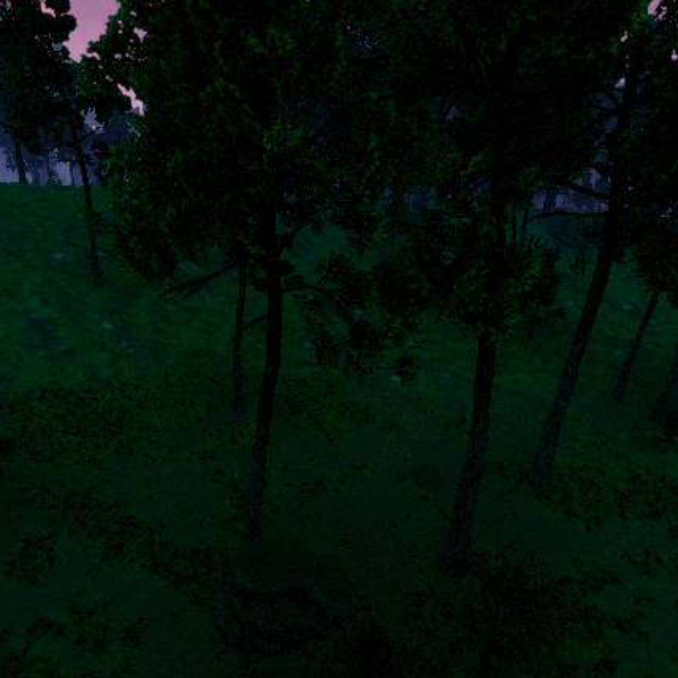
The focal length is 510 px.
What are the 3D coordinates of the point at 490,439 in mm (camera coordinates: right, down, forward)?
(10185, 6962, 33918)

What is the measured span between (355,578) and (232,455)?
38.2 feet

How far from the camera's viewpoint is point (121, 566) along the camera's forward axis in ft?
72.3

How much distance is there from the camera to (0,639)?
1753cm

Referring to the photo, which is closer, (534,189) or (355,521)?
(534,189)

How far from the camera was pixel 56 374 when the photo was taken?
3666 cm

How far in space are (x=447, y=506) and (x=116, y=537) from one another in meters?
17.6

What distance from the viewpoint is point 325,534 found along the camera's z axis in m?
25.3

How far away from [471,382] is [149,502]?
26820mm

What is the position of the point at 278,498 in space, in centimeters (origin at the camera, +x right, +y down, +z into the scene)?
(-343, 900, 2736)

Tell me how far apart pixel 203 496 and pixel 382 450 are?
466 inches

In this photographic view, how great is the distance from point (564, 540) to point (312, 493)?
44.9 ft

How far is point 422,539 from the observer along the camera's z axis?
25.2m

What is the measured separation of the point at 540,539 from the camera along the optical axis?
25.8 metres

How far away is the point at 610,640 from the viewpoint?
64.5ft

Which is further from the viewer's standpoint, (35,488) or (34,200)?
(34,200)

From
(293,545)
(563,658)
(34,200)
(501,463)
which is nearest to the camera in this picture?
(563,658)

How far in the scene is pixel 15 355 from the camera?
36.8m

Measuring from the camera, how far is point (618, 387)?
4188cm

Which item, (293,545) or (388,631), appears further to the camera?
(293,545)

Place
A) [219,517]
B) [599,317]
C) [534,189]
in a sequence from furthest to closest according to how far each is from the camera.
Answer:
[599,317]
[219,517]
[534,189]

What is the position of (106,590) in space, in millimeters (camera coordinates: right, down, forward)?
(-10165, 11016, 20700)

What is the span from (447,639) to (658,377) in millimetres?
37040
